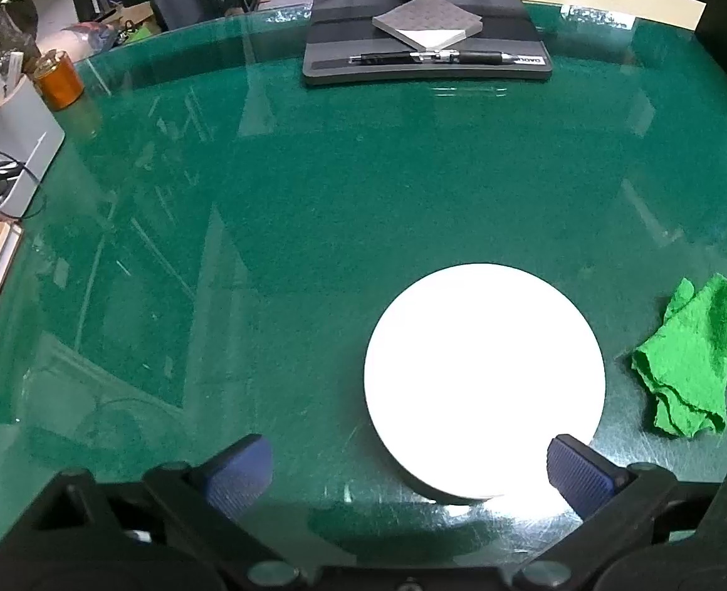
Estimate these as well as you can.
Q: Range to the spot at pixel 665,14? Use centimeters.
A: 51.3
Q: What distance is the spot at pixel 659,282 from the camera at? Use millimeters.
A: 265
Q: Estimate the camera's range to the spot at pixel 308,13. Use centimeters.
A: 44.2
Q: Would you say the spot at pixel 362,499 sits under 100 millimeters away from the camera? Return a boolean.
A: False
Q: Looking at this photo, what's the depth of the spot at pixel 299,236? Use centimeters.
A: 30.3
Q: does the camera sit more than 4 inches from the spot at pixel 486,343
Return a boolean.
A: True
